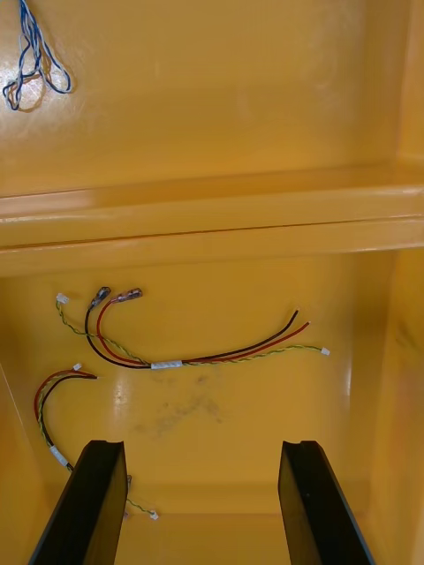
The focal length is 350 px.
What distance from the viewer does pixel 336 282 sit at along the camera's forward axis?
9.39 inches

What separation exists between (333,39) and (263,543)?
0.39 metres

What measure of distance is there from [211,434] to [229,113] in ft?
0.80

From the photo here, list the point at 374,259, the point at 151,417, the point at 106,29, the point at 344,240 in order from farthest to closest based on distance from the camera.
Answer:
1. the point at 151,417
2. the point at 374,259
3. the point at 106,29
4. the point at 344,240

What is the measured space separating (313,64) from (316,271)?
0.12 meters

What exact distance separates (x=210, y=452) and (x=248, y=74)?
0.932ft

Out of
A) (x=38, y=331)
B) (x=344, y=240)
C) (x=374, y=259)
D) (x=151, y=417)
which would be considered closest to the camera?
(x=344, y=240)

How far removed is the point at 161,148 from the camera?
0.700 feet

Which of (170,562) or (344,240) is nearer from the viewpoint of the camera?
(344,240)

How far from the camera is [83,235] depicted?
17.1 centimetres

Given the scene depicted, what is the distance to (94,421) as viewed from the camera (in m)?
0.29

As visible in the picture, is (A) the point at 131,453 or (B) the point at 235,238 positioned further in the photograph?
(A) the point at 131,453

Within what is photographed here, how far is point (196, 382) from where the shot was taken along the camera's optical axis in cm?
27.3

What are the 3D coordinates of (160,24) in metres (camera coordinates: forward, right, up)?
(0.190, -0.024, 0.142)

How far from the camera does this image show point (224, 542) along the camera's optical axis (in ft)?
1.02

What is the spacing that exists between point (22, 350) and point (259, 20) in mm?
275

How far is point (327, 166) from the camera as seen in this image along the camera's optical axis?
0.697ft

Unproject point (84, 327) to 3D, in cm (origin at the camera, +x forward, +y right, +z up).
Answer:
(26.0, -9.0, -3.4)

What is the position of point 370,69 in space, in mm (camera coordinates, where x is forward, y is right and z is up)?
(194, 93, 120)

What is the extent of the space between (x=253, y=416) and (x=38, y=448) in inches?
7.64

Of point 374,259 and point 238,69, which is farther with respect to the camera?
point 374,259

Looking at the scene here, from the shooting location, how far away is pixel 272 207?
0.529 ft

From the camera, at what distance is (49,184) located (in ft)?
0.74
